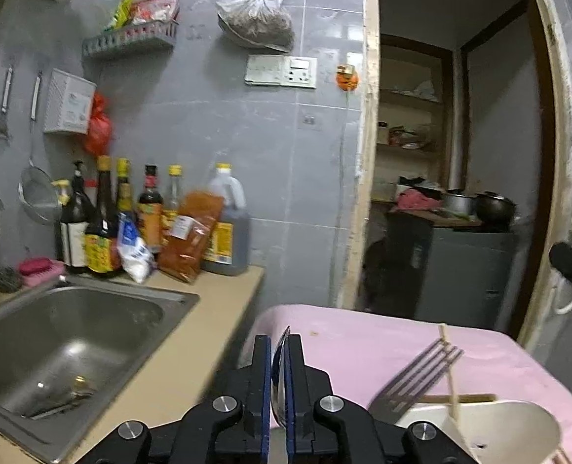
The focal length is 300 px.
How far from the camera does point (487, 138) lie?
140.1 centimetres

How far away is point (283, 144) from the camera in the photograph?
0.72m

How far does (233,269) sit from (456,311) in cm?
100.9

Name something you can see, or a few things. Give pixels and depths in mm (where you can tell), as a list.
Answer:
- white holder (513,437)
- pink cloth (375,343): 420 mm

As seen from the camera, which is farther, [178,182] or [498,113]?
[498,113]

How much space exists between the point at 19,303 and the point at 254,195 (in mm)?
592

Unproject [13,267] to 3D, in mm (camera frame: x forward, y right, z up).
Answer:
(449, -582, -55)

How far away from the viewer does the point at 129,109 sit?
0.72 metres

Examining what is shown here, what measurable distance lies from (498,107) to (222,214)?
1583 mm

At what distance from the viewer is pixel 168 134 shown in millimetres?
730

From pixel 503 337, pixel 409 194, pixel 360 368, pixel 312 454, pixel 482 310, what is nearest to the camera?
pixel 312 454

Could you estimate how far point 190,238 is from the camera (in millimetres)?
626

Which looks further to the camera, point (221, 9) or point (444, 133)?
point (444, 133)

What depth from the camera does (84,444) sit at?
179 mm

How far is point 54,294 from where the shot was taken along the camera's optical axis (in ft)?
1.60

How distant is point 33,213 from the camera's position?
52.1cm

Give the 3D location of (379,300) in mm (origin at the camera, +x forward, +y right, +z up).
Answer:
(1592, 519, -367)

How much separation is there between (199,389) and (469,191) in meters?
1.87
